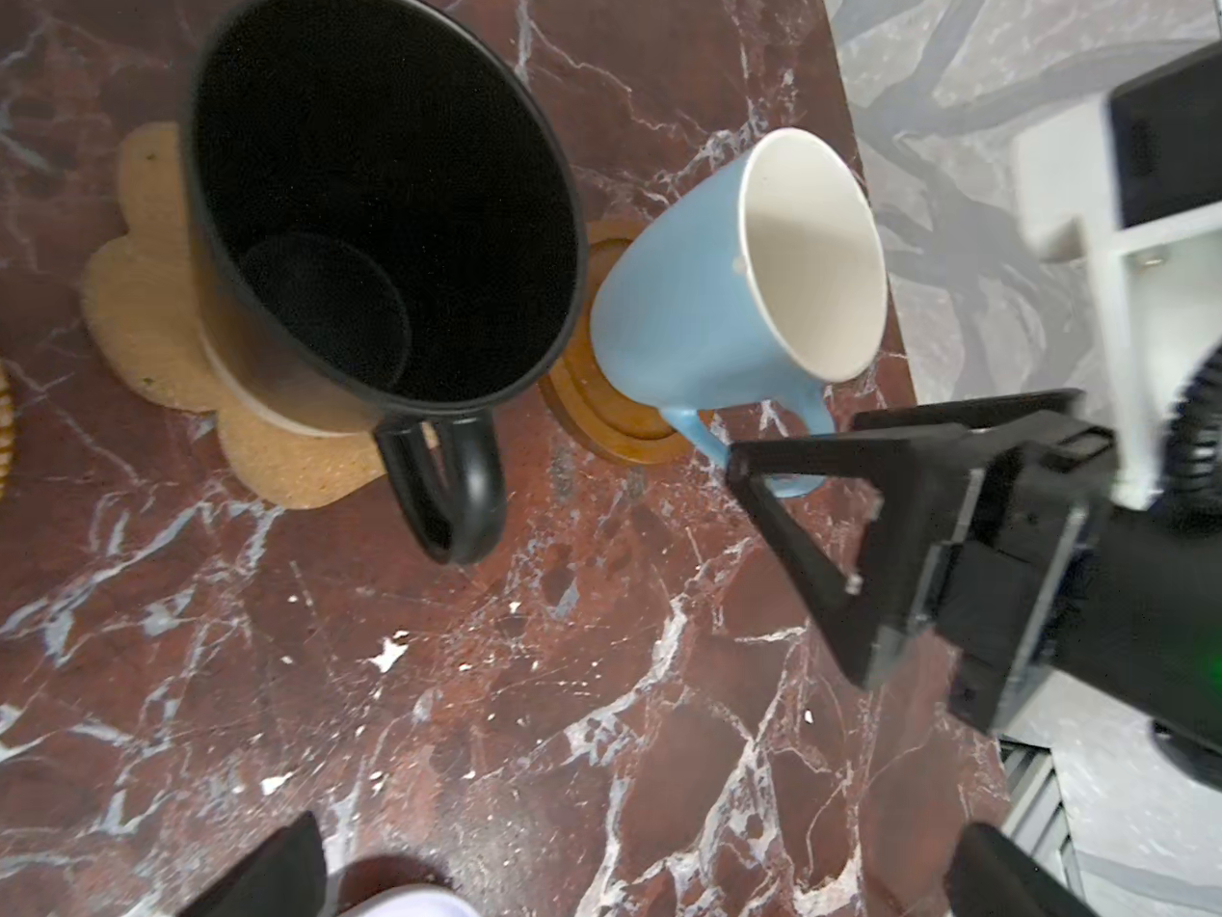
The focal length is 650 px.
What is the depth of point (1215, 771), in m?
0.16
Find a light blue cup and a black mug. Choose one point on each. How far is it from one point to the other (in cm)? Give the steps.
Light blue cup: at (744, 298), depth ≈ 20.7 cm
Black mug: at (384, 206), depth ≈ 20.6 cm
Difference in the image plane ≈ 11.8 cm
Depth difference = 20.7 − 20.6 = 0.1 cm
Total distance = √(difference in the image plane² + depth difference²) = √(11.8² + 0.1²) = 11.8 cm
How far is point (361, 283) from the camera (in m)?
0.23
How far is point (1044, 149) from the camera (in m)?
0.15
